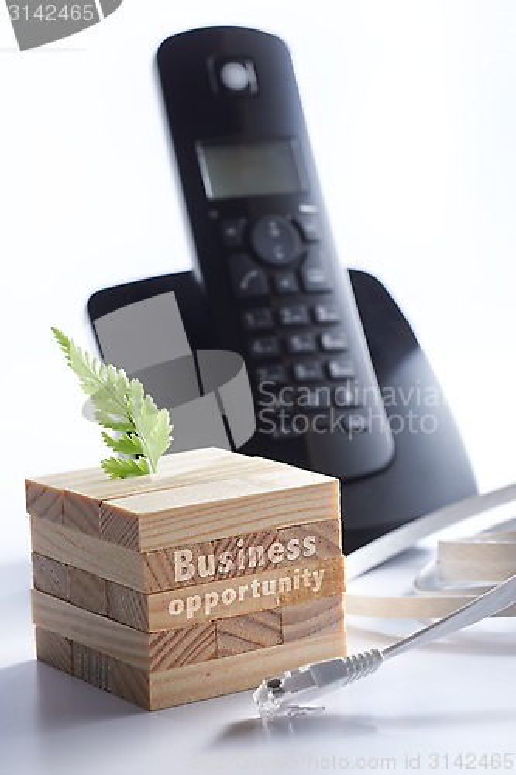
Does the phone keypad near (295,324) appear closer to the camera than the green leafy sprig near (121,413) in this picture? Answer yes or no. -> No
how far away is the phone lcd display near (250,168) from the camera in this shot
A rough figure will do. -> 0.76 m
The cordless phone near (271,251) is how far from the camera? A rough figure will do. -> 0.75 m
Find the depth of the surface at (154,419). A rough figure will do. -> 0.60 m
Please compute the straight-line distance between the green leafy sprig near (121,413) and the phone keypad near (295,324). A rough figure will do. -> 0.15 m
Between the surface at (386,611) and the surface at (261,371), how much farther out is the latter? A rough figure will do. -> 0.10 m
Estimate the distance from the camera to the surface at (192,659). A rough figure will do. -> 0.57 m
